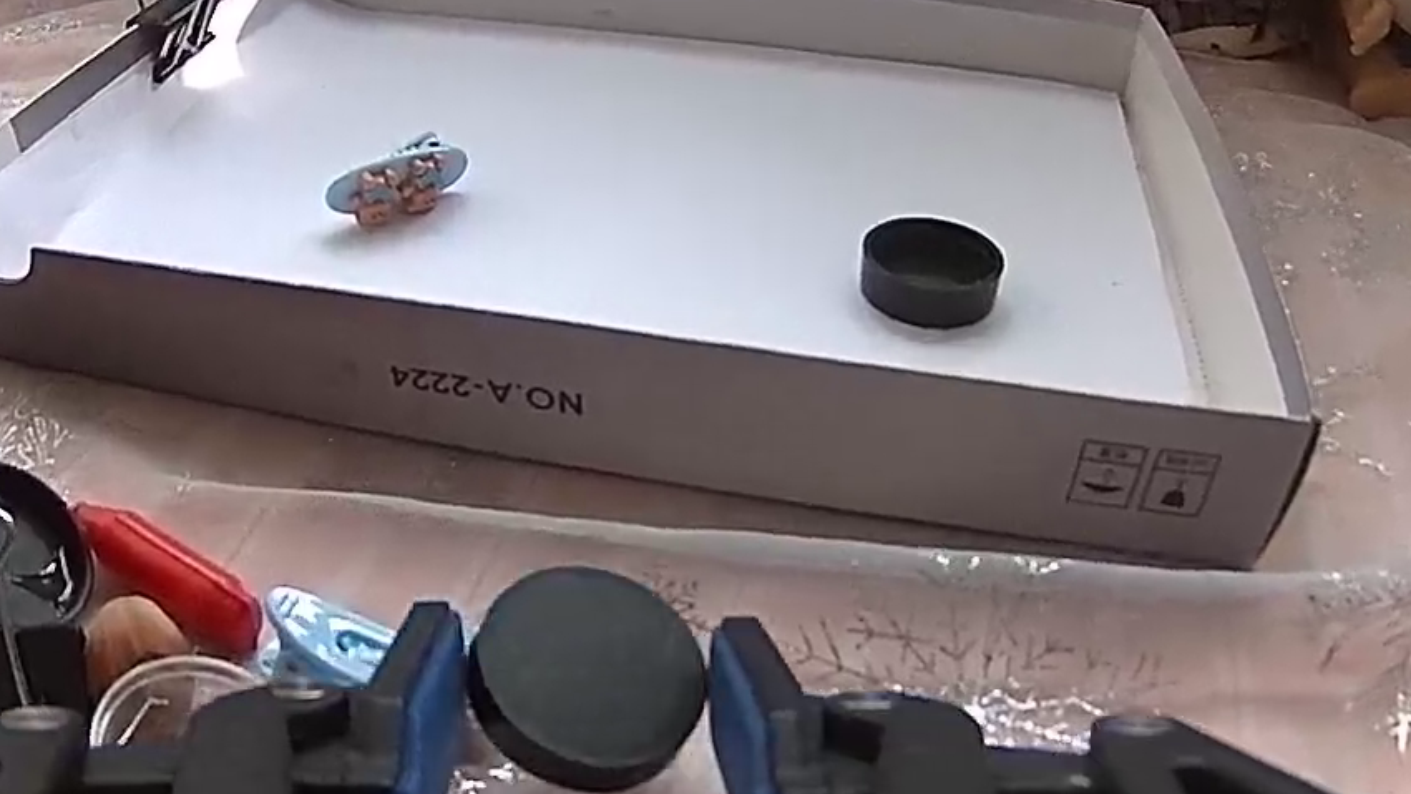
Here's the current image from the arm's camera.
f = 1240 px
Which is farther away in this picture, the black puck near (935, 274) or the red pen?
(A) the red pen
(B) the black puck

B

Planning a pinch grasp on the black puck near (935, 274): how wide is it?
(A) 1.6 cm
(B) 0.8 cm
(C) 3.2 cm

C

